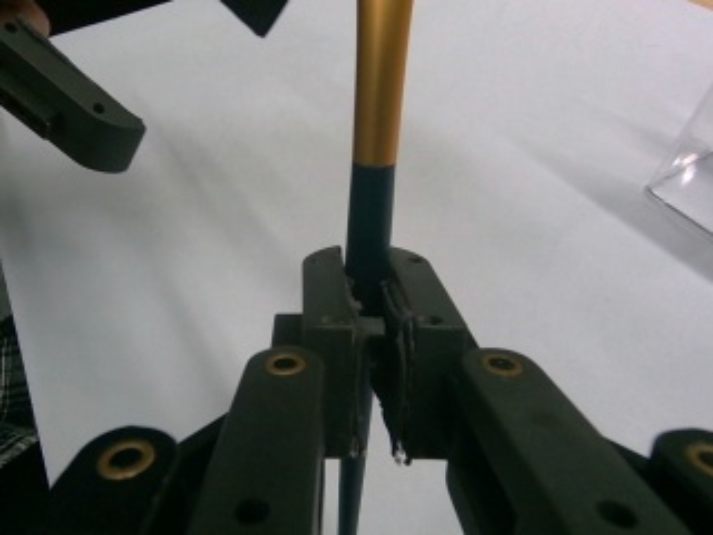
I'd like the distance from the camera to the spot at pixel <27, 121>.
Along the camera's viewing axis, the spot at pixel <27, 121> is 119 millimeters out.
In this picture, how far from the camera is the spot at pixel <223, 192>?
The spot at pixel <223, 192> sits 272 millimeters from the camera.
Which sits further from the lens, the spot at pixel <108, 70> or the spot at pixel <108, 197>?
In terms of distance to the camera, between the spot at pixel <108, 197> and the spot at pixel <108, 70> the larger belongs to the spot at pixel <108, 70>.
